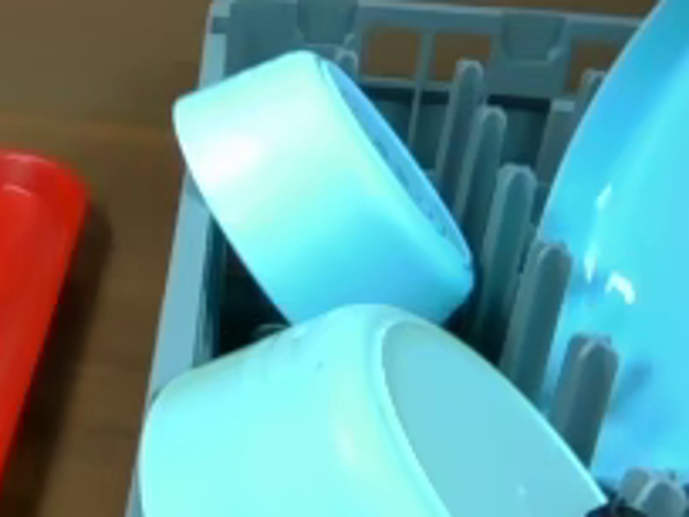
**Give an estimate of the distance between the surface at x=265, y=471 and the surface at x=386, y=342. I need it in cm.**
4.0 centimeters.

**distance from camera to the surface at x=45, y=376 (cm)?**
41.2 centimeters.

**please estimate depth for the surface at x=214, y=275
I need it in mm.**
328 millimeters.

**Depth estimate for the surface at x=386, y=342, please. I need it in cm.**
22.7 centimeters.

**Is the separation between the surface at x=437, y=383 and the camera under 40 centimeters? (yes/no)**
Yes.

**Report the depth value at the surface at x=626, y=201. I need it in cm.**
43.1 centimeters.

